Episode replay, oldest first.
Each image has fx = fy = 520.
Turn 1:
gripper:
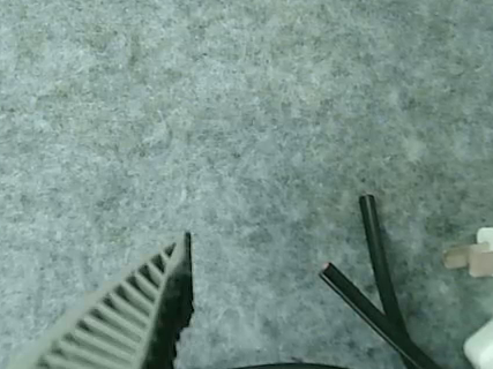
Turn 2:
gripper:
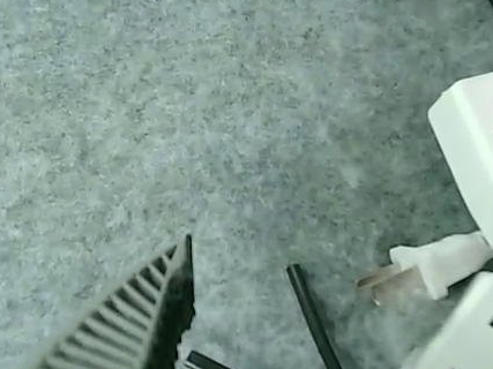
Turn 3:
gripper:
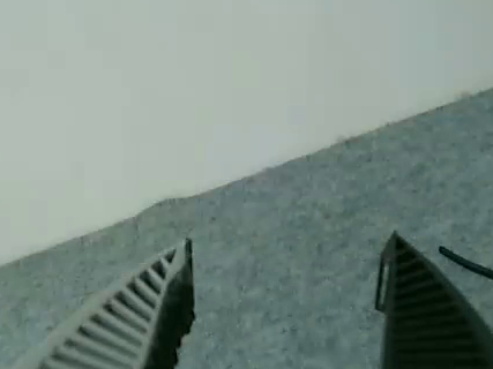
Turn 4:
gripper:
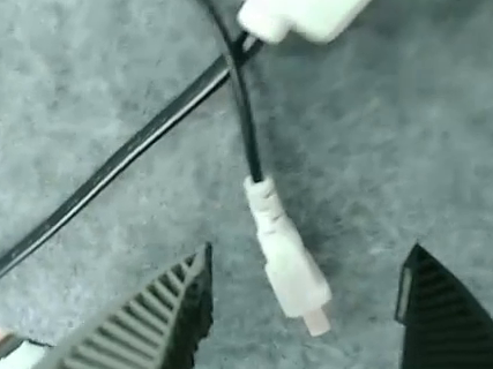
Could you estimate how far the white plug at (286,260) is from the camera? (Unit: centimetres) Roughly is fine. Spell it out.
fourteen centimetres

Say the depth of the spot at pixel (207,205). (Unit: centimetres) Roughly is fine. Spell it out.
fifteen centimetres

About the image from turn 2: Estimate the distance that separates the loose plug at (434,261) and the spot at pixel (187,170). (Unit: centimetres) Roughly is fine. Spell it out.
eight centimetres

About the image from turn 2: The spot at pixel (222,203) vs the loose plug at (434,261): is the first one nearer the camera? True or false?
false

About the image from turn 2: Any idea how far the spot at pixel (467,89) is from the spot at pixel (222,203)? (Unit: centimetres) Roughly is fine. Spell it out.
eight centimetres

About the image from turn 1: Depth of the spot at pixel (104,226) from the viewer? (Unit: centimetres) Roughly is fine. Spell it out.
seventeen centimetres

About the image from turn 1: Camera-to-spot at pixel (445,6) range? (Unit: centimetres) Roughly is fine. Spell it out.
seventeen centimetres

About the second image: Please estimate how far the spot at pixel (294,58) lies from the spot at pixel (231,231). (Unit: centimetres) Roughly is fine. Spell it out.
six centimetres

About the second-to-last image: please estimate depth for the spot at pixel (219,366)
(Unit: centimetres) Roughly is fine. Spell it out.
thirty-three centimetres

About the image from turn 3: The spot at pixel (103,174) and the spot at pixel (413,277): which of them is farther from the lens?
the spot at pixel (103,174)

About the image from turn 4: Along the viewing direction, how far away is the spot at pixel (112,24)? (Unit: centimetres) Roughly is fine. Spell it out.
twelve centimetres

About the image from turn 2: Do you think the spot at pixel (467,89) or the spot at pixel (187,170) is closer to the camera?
the spot at pixel (467,89)

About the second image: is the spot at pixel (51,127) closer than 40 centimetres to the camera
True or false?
true

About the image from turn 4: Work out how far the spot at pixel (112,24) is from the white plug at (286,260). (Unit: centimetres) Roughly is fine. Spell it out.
seven centimetres

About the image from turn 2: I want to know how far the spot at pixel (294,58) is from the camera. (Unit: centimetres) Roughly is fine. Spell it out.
eighteen centimetres

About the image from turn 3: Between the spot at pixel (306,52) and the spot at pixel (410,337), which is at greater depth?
the spot at pixel (306,52)

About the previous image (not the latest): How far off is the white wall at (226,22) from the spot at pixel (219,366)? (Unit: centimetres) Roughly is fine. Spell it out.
twenty-eight centimetres

